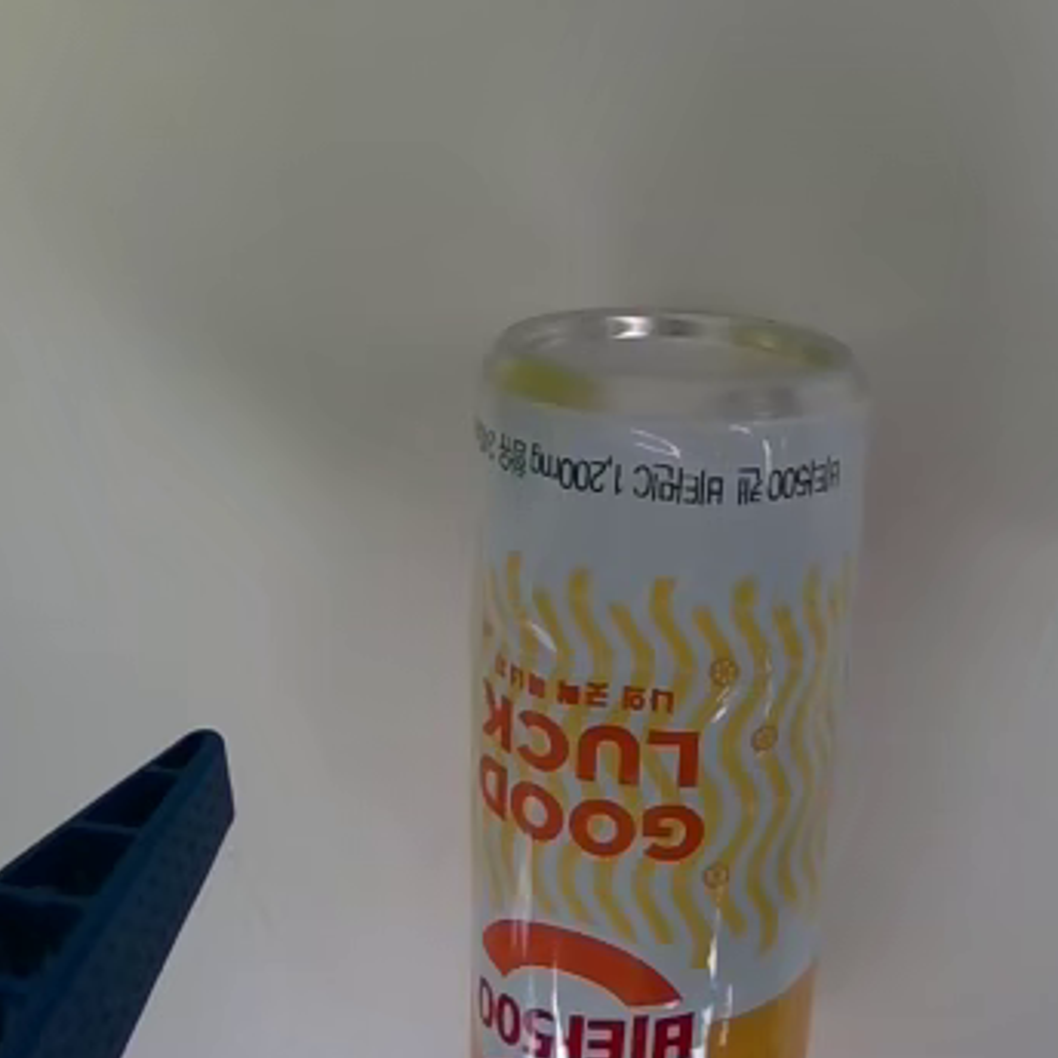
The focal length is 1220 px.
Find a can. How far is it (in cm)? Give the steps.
Pixel: (644, 865)
Edges: (476, 799), (827, 803)
Size in pixels = √((827 − 476)² + (803 − 799)²) = 351 px
Physical size ≈ 4.7 cm
Distance = focal length × physical size ÷ size in pixels = 1220 × 4.7 ÷ 351 = 16.3 cm
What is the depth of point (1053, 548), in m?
0.181
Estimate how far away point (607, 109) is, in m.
0.182
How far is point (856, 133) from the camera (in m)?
0.174
